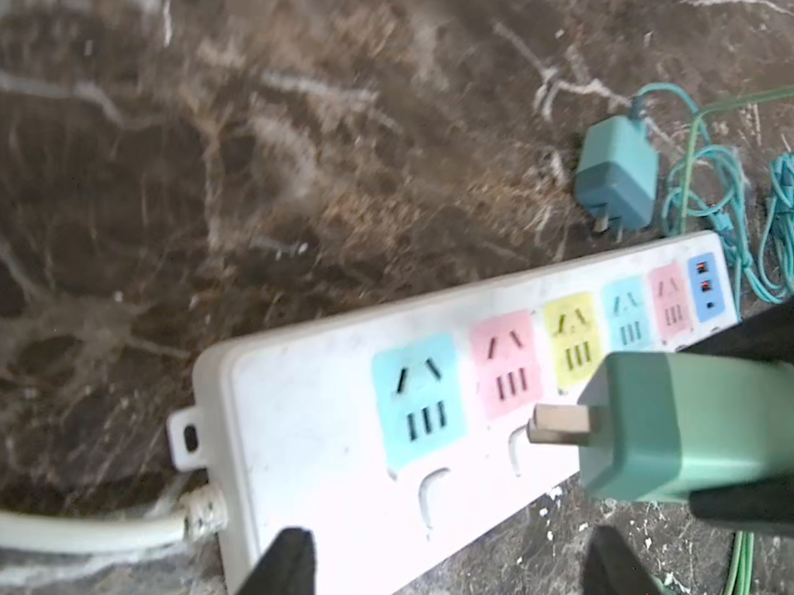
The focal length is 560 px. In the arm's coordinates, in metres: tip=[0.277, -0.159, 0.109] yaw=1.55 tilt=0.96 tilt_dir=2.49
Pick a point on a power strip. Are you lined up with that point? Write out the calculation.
Power strip: at (351, 429)
Spot straight below the gripper: (280, 503)
Gap right in the image ≈ 0.021 m
Gap up in the image ≈ 0.016 m
Image right, in the arm's axes = (cos(yaw), sin(yaw)) = (cos(1.55), sin(1.55)) = (0.021, 1.000)
Image up, in the arm's axes = (-sin(yaw), cos(yaw)) = (-1.000, 0.021)
Move = gap right × image right + gap up × image up = 0.021 × (0.021, 1.000) + 0.016 × (-1.000, 0.021) = (-0.016, 0.021) m
Goal = tip + move = (0.277, -0.159) + (-0.016, 0.021) = (0.261, -0.138) m
Length of the move = √((-0.016)² + 0.021²) = 0.026 m
Lined up (within 0.02 m)? 0.026 ≥ 0.02, so no
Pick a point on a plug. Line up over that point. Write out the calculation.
Plug: at (615, 175)
Spot straight below the gripper: (280, 503)
Gap right in the image ≈ 0.170 m
Gap up in the image ≈ 0.128 m
Image right, in the arm's axes = (cos(yaw), sin(yaw)) = (cos(1.55), sin(1.55)) = (0.021, 1.000)
Image up, in the arm's axes = (-sin(yaw), cos(yaw)) = (-1.000, 0.021)
Move = gap right × image right + gap up × image up = 0.170 × (0.021, 1.000) + 0.128 × (-1.000, 0.021) = (-0.124, 0.173) m
Goal = tip + move = (0.277, -0.159) + (-0.124, 0.173) = (0.153, 0.014) m
Length of the move = √((-0.124)² + 0.173²) = 0.213 m
Lined up to begin with (within 0.02 m)? 0.213 ≥ 0.02, so no
